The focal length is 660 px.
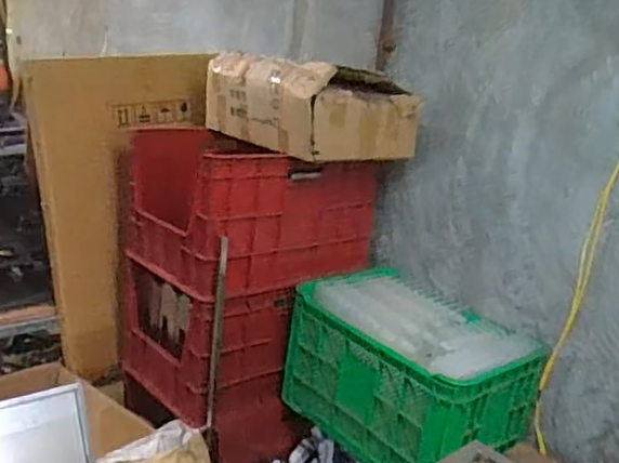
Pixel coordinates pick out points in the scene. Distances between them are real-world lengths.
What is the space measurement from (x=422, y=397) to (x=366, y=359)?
164mm

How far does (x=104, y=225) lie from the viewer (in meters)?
1.762

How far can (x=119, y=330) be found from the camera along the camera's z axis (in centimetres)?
182.1

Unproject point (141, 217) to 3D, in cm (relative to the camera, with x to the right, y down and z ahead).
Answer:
(-41.7, -3.4, 163.8)

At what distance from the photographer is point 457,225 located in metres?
1.637

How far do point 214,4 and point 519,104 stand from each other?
125.3cm

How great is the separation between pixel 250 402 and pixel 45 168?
78.0cm

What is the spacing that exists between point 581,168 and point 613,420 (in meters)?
0.528

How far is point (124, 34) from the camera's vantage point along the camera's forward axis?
2686 millimetres

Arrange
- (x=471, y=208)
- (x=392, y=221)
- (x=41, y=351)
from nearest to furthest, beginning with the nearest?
(x=471, y=208) < (x=392, y=221) < (x=41, y=351)

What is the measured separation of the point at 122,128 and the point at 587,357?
1.266 m

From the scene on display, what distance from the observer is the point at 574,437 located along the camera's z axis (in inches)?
56.52

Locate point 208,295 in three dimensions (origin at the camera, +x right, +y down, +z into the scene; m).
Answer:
(-0.228, 0.145, 1.490)

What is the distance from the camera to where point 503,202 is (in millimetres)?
1522

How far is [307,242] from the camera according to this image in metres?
1.615

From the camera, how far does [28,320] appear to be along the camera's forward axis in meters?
1.799

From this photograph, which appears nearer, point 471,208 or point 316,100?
point 316,100

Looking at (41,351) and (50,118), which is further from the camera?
(41,351)

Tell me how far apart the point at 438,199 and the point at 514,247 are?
24.8 centimetres

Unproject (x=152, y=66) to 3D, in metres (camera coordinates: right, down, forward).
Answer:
(-0.420, -0.440, 1.762)

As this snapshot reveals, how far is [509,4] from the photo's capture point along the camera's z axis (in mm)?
1449

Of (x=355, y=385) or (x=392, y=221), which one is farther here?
(x=392, y=221)

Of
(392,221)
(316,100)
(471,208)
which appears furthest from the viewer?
(392,221)
